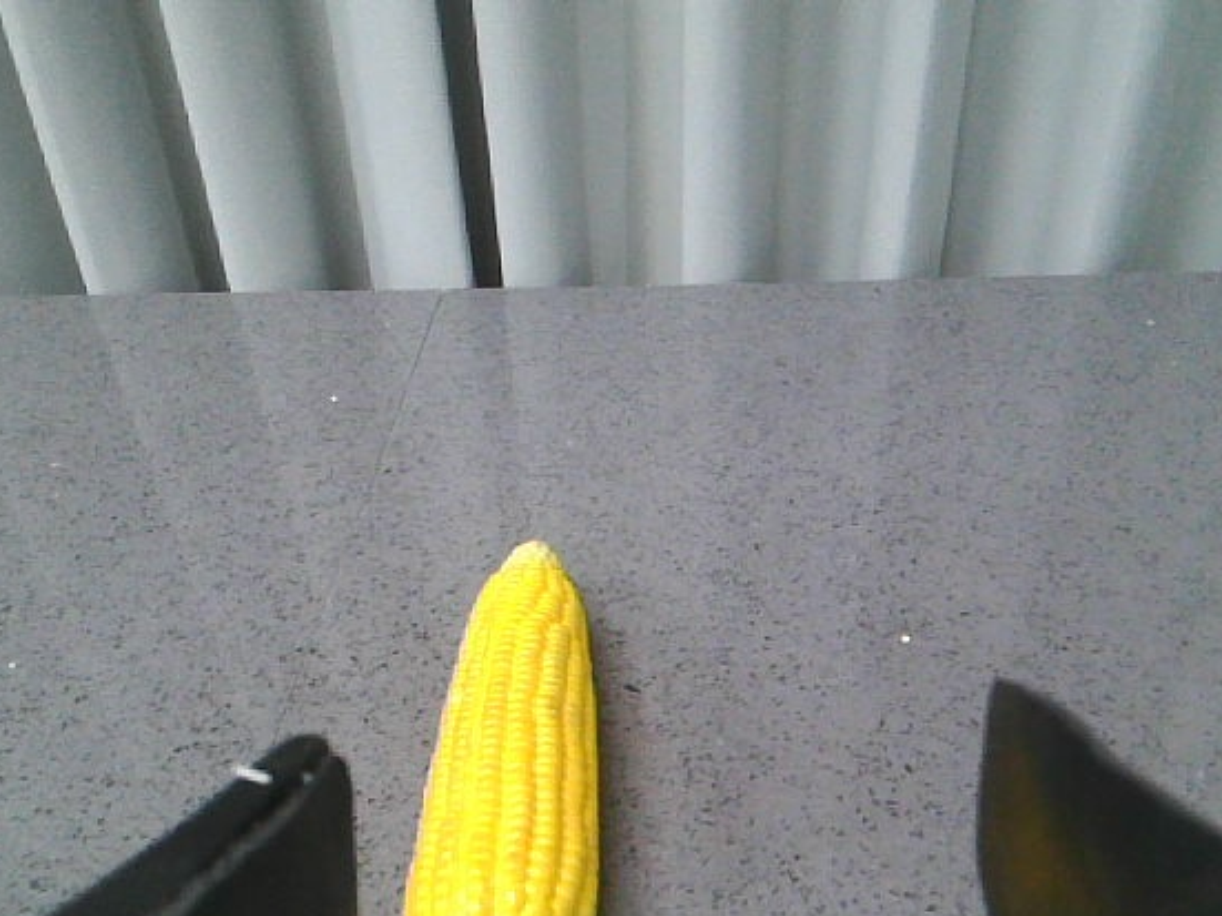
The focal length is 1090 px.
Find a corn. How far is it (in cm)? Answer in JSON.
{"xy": [517, 779], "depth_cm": 30.2}
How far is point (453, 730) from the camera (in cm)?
32.4
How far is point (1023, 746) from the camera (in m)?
0.104
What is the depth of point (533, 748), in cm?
31.2
